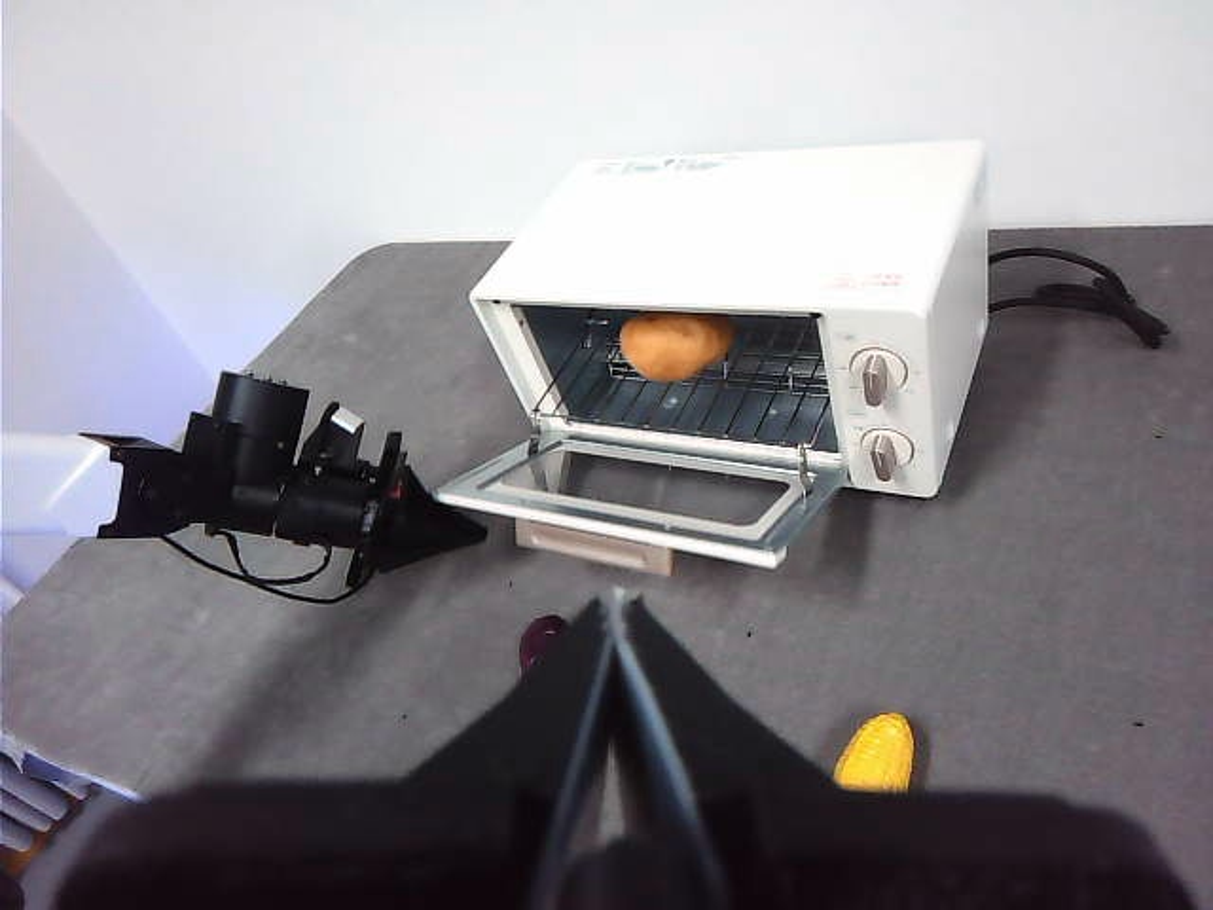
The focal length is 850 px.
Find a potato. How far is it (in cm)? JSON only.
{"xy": [677, 342], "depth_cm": 65.6}
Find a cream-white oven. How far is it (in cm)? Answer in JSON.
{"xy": [759, 211], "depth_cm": 64.7}
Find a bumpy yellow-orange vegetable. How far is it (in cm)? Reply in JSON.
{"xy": [876, 753], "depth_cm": 50.8}
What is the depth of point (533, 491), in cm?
72.3
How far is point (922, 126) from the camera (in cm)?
82.9
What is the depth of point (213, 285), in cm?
147.0
